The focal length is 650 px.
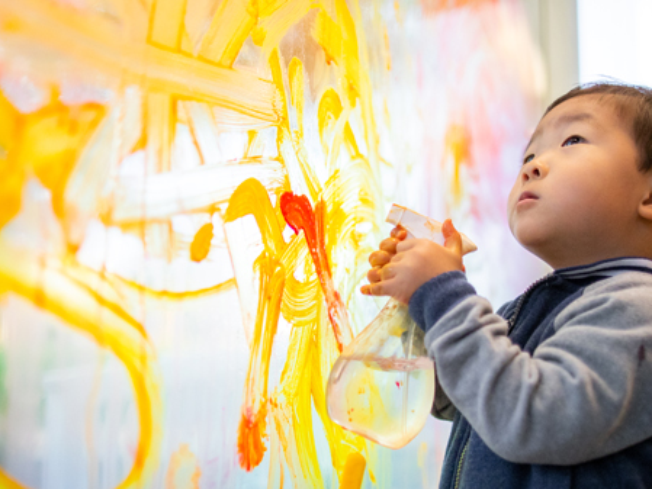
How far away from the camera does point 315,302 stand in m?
0.86

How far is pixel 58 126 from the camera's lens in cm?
59

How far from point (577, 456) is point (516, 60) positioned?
125 centimetres

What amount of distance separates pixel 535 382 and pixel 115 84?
47cm

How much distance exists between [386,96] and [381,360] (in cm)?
61

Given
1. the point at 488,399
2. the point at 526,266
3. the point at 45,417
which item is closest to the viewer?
the point at 488,399

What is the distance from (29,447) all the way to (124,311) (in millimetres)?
147

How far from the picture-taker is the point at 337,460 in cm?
88

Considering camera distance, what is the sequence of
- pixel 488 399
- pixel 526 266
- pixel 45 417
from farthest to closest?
pixel 526 266 → pixel 45 417 → pixel 488 399

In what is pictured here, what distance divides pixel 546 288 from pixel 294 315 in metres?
0.33

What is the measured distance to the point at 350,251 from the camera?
3.08ft

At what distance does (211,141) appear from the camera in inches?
28.3

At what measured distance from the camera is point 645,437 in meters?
0.47

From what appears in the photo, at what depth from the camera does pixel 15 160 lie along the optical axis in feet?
1.84

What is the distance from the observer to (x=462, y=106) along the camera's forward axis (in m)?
1.28

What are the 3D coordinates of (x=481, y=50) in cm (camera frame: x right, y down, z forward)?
(32, -41, 137)

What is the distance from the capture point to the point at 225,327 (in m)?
0.73

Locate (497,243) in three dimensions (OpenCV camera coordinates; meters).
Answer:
(0.37, 0.00, 1.41)

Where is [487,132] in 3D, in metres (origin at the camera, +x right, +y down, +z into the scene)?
(0.34, -0.23, 1.38)

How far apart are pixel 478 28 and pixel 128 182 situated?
967 mm

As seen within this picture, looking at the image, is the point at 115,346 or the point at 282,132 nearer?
the point at 115,346

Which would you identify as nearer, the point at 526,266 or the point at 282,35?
the point at 282,35
